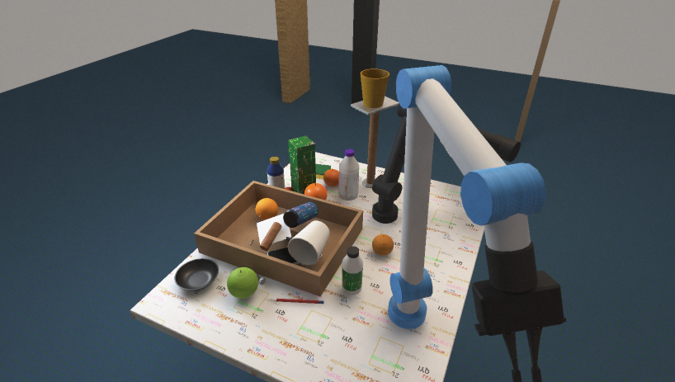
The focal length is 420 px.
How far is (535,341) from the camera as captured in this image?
1.910 ft

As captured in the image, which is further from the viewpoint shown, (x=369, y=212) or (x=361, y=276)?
(x=369, y=212)

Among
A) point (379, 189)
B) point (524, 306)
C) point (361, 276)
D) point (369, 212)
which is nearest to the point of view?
point (524, 306)

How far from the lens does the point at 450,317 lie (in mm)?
1043

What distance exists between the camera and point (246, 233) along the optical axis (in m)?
1.294

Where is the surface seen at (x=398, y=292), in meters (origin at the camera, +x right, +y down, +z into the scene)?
(0.141, 0.234, 0.963)

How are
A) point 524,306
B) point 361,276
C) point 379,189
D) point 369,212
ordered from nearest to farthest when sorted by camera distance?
1. point 524,306
2. point 361,276
3. point 379,189
4. point 369,212

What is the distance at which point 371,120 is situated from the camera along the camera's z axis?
1.375m

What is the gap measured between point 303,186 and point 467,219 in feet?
1.822

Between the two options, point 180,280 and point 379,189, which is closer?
point 180,280

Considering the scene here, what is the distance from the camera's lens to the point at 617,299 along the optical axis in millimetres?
2171

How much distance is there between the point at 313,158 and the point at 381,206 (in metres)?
0.278

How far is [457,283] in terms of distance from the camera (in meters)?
1.135

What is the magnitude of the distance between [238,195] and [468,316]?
135.9 centimetres

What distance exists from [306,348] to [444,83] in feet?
2.147

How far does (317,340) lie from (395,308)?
0.670 ft

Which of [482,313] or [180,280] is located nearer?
[482,313]

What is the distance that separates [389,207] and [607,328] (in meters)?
1.465

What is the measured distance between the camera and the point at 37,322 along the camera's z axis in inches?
79.92

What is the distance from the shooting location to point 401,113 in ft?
4.023

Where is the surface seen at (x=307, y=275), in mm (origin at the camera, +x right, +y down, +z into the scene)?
(-78, 218, 1071)

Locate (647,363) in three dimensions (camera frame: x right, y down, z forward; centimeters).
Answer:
(137.8, 76.7, 187.1)

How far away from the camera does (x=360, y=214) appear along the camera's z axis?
126.1 centimetres
